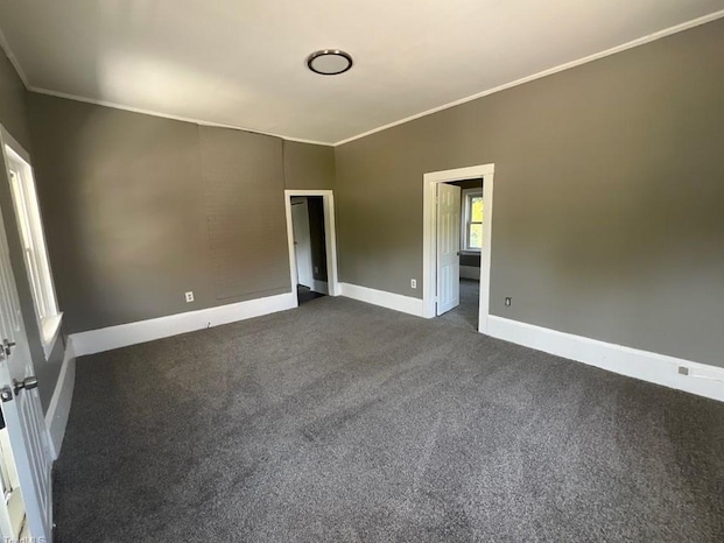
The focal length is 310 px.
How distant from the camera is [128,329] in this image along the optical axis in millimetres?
3659

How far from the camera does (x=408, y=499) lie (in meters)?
1.58

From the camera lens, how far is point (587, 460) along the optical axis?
1793 mm

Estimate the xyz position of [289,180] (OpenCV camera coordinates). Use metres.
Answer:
(-1.12, -1.42, 4.84)

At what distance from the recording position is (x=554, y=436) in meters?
1.99

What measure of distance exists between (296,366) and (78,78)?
321 centimetres

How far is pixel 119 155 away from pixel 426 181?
11.7 ft

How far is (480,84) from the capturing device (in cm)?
305

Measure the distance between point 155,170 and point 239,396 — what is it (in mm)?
2864

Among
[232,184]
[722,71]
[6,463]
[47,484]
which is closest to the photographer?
[6,463]

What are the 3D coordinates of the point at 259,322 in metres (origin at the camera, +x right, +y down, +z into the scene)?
(-1.43, 0.71, 4.39)

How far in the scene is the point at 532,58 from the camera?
2.57m

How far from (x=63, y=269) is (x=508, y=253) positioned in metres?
4.66

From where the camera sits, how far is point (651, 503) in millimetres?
1521

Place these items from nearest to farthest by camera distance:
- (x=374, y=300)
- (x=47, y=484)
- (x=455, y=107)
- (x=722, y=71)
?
(x=47, y=484) → (x=722, y=71) → (x=455, y=107) → (x=374, y=300)

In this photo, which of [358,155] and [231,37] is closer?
[231,37]

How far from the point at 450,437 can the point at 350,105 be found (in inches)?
133

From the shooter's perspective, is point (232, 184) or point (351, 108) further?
point (232, 184)

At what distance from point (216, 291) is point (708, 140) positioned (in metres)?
5.04

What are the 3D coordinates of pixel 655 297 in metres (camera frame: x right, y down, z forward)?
(2.35, 0.21, 2.47)

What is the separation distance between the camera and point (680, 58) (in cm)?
220

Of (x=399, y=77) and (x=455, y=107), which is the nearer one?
(x=399, y=77)

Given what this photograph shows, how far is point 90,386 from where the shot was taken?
279 centimetres
